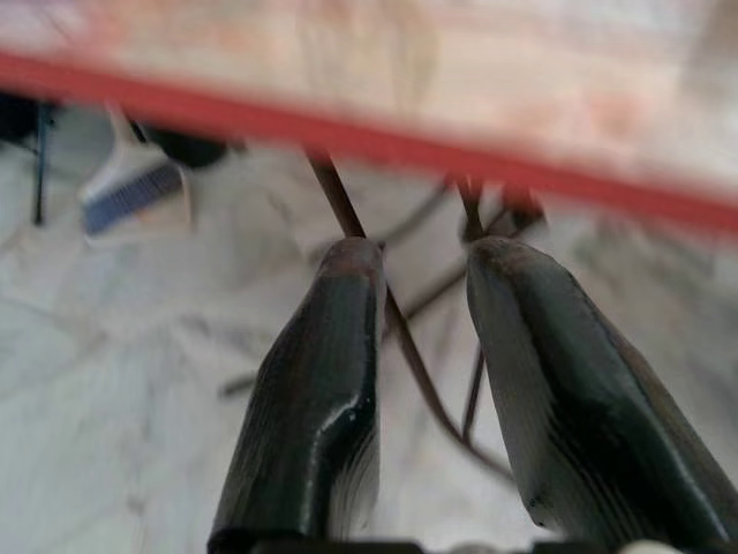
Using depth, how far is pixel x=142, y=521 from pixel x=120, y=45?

79.7 centimeters

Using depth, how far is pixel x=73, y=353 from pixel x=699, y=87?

107.4 centimeters

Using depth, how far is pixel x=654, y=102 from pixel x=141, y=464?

89.9 centimeters

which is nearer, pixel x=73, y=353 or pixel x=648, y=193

pixel x=648, y=193

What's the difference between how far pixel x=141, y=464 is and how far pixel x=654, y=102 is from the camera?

63.0 centimeters

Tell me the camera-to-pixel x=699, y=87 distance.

18.5 centimeters

